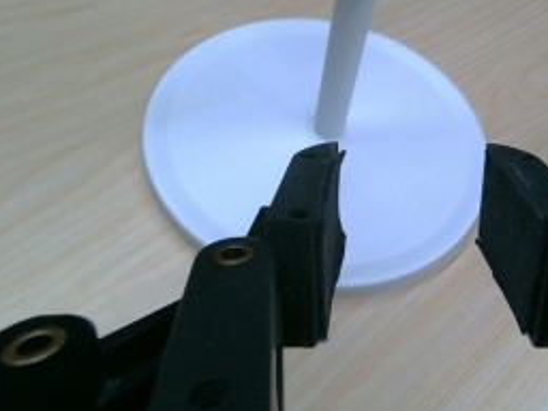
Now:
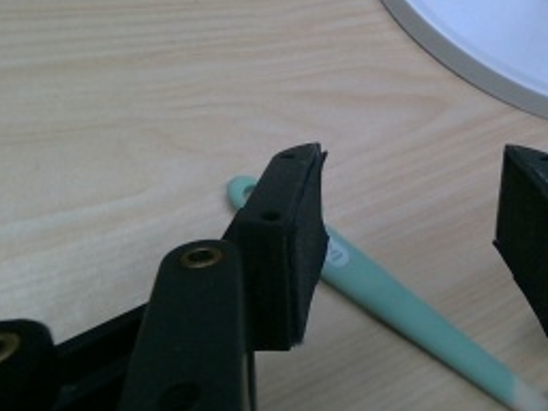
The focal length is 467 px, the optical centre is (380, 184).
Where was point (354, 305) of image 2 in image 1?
out of view
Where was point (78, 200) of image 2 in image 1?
out of view
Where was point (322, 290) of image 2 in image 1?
out of view
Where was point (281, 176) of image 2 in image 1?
on the gripper
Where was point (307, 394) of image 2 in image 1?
out of view
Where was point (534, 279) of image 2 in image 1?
on the gripper
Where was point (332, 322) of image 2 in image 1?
out of view
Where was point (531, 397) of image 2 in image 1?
out of view
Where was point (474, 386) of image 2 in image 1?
out of view
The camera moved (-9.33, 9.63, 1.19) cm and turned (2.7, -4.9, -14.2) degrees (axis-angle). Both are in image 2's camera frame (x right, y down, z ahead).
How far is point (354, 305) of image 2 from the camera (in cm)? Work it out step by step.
Match in image 1: out of view, so can't triangulate
Depth by eye ≈ 14.5 cm
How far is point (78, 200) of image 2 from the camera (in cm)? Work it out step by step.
Match in image 1: out of view, so can't triangulate
Depth by eye ≈ 13.7 cm
